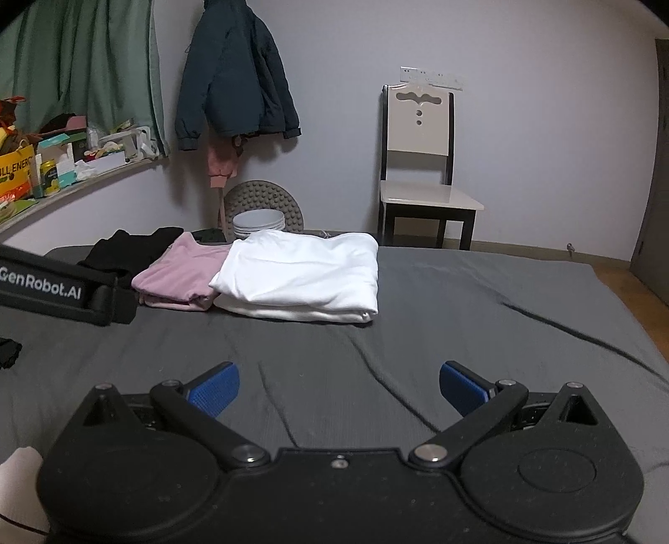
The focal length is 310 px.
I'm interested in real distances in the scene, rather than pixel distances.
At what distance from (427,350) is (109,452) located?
0.333m

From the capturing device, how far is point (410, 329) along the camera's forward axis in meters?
0.373

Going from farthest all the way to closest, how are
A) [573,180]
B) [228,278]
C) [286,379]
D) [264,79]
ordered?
[573,180]
[264,79]
[228,278]
[286,379]

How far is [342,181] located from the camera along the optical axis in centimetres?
156.3

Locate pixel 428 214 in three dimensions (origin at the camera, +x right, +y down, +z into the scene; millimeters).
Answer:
(339, -302, 1158)

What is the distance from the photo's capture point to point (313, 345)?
352mm

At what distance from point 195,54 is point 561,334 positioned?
1.427m

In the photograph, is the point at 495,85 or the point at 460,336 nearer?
the point at 460,336

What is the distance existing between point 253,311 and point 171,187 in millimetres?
1239

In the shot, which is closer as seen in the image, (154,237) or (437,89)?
(154,237)

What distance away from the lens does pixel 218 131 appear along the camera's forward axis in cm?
107.6

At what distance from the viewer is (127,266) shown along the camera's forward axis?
414 millimetres

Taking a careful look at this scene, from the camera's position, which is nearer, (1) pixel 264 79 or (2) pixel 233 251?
(2) pixel 233 251

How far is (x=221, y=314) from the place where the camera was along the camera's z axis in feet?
1.308

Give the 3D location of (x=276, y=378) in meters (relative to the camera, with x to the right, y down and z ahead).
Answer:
(-0.068, 0.090, 0.308)

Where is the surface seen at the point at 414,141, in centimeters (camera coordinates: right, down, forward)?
(34.8, -71.9, 134.1)

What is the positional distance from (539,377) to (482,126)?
4.869 feet

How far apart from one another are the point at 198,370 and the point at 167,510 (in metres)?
0.302

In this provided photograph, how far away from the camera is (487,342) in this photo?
350 mm

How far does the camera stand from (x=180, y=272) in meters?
0.403

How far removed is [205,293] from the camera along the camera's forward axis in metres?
0.398

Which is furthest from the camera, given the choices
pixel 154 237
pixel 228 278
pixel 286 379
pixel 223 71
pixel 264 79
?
pixel 264 79

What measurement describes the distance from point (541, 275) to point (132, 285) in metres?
0.701
